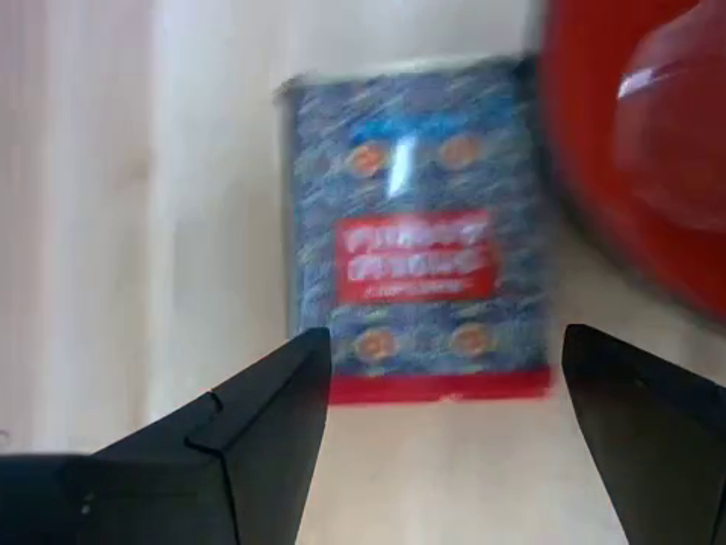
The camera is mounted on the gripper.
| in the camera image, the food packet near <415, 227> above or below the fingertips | above |
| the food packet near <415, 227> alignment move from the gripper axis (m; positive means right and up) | -0.010, 0.024 |
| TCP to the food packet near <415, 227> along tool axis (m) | 0.019 |
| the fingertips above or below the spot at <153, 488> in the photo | above |
